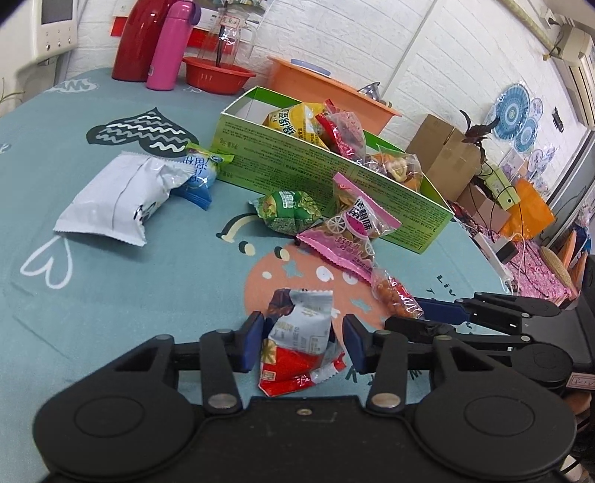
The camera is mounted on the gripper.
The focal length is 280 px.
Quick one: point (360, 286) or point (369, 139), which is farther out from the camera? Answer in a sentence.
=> Point (369, 139) is farther.
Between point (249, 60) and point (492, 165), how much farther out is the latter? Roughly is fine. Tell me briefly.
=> Just about 31 cm.
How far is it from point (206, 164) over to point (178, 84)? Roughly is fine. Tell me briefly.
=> roughly 46 cm
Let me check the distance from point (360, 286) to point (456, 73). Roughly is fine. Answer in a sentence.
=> They're about 98 cm apart.
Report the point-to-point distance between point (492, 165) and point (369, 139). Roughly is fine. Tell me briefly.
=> Straight line: 83 cm.
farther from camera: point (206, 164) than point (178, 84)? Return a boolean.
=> False
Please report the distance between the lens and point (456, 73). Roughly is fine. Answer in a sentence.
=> It's 73 cm away.
